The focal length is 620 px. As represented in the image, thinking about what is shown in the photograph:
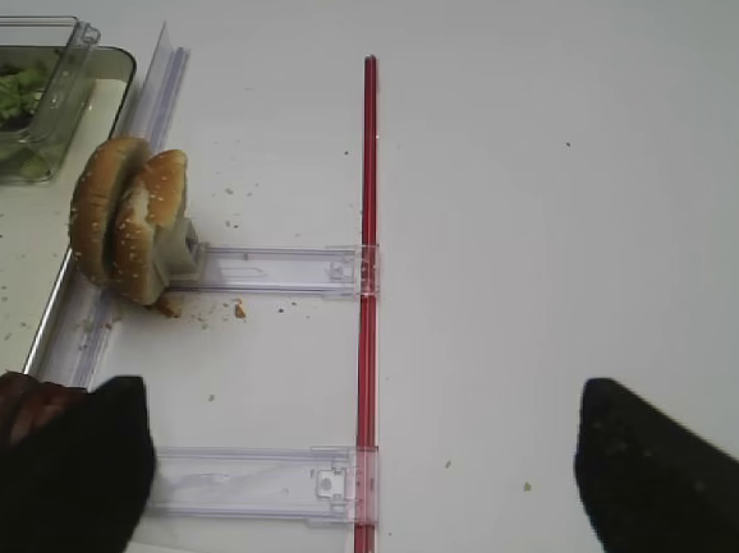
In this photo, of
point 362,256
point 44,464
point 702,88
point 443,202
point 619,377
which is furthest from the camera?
point 702,88

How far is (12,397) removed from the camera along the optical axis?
0.281 m

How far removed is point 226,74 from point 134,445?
1.523 feet

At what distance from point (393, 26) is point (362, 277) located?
28.2cm

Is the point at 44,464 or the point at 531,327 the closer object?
the point at 44,464

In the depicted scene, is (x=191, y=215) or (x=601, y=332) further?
(x=191, y=215)

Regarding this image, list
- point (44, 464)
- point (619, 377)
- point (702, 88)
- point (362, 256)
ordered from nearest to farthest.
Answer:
point (44, 464) < point (619, 377) < point (362, 256) < point (702, 88)

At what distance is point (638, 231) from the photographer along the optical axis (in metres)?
0.437

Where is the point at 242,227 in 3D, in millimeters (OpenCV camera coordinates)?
(-88, -34, 430)

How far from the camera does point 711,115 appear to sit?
50.7 cm

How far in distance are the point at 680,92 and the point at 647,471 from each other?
513 mm

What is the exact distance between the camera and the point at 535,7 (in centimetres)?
58.9

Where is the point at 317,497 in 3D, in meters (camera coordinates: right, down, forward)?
(-0.027, 0.115, 0.330)

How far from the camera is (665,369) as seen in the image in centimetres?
37.8

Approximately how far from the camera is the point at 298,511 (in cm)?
32.6

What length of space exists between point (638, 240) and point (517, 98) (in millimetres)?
160

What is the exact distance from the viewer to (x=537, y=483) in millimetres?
338

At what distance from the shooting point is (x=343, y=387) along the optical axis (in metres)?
0.366

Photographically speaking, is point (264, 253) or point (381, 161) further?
point (381, 161)

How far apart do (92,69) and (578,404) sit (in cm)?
44.2

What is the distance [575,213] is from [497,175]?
63 millimetres

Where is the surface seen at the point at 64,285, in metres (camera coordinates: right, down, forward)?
(-0.188, 0.005, 0.387)

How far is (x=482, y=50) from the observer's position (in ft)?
1.806
